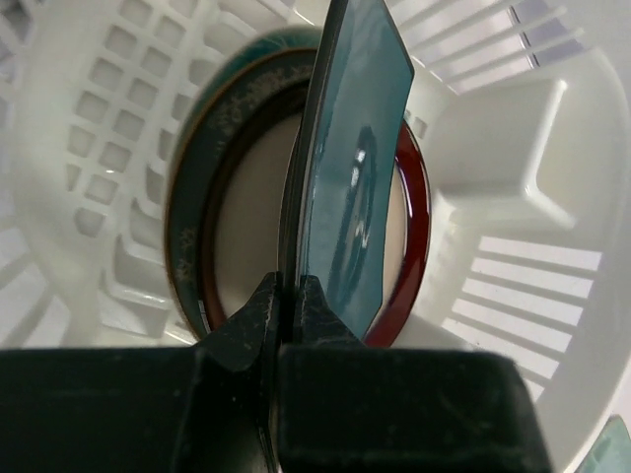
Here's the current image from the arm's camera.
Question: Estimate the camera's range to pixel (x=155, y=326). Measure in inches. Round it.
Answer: 10 in

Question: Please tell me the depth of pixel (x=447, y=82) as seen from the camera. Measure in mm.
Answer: 320 mm

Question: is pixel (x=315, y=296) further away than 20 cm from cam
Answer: No

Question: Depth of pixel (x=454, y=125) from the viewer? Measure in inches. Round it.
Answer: 13 in

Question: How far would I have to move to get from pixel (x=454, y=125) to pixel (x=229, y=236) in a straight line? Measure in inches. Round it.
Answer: 9 in

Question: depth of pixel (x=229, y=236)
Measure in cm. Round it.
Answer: 20 cm

